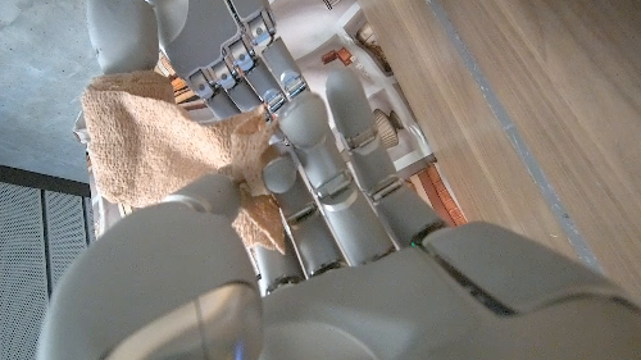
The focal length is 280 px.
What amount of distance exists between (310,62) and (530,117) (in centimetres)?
50.1

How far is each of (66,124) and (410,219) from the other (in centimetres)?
149.9

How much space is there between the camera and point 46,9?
2.458ft

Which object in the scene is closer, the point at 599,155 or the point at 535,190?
the point at 599,155

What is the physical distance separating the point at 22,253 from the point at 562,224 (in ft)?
5.537

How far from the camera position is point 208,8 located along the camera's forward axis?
0.658 feet

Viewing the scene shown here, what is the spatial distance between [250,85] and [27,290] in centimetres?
148.0

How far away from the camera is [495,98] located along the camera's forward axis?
28.7cm

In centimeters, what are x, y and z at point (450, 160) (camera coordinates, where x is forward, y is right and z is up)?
(47.8, 20.0, 2.6)

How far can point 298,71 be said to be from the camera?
0.234m

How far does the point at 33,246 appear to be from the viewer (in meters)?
1.107

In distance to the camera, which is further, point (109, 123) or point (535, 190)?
point (535, 190)

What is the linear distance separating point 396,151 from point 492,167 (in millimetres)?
229

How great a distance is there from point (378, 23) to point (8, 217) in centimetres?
158.4

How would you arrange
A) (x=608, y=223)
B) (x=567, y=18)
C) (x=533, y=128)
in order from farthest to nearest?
(x=533, y=128), (x=608, y=223), (x=567, y=18)

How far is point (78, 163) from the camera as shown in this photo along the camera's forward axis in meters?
1.313

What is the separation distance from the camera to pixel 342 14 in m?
0.683

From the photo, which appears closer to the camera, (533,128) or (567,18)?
(567,18)

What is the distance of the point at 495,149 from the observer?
32.4 cm

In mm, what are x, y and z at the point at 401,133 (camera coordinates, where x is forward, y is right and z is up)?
(570, 150, 79)

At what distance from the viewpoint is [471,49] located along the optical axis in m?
0.295

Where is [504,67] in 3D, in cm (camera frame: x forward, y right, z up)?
(25.7, 14.7, 8.4)

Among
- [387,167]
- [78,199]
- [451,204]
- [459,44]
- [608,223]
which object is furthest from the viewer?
[78,199]
